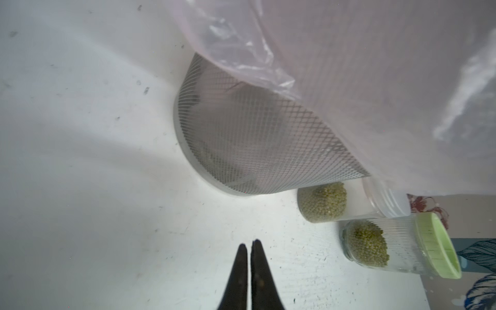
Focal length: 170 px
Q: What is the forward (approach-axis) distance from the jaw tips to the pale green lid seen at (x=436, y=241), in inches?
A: 3.6 in
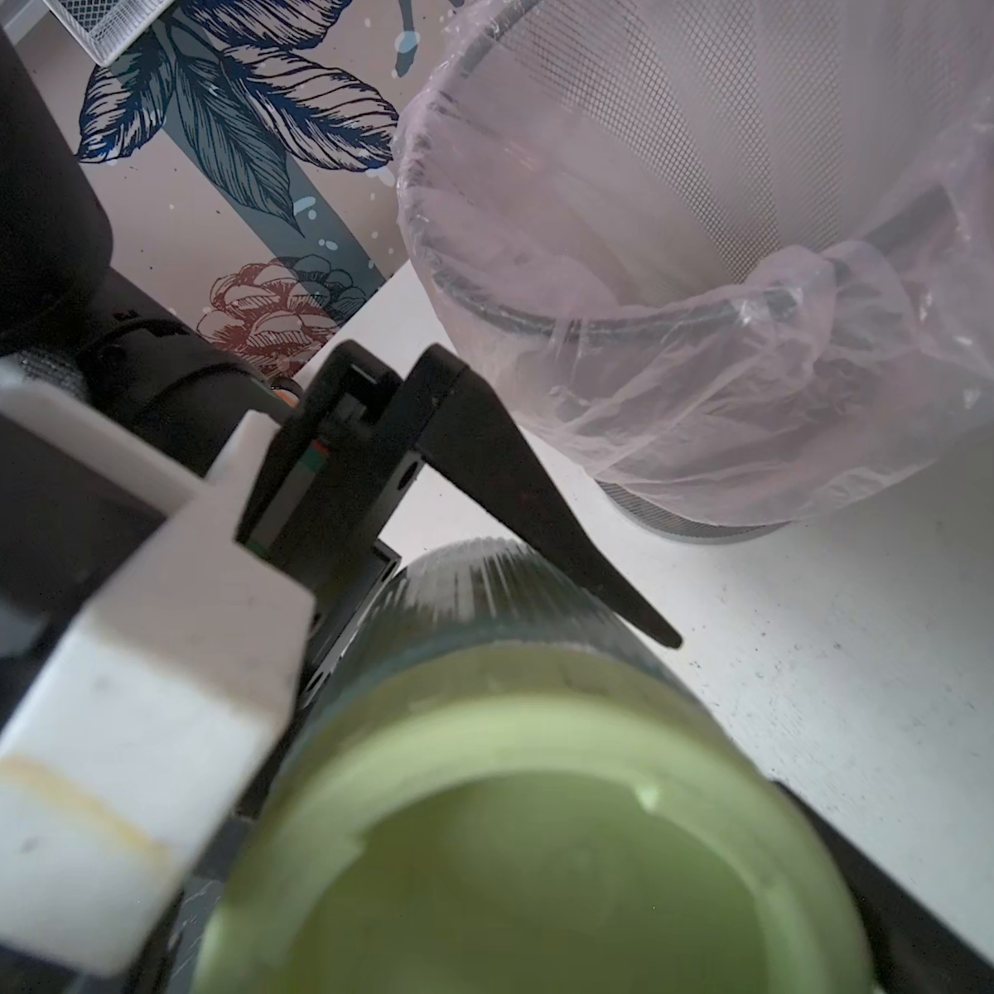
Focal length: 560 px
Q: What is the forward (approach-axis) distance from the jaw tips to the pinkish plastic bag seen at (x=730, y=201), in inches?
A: 13.7 in
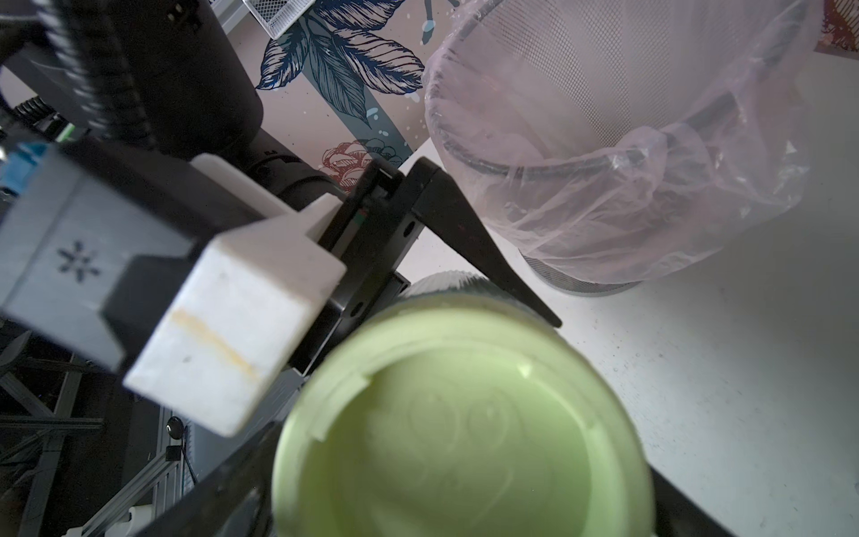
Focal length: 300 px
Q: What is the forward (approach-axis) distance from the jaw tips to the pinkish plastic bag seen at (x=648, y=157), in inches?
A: 4.1 in
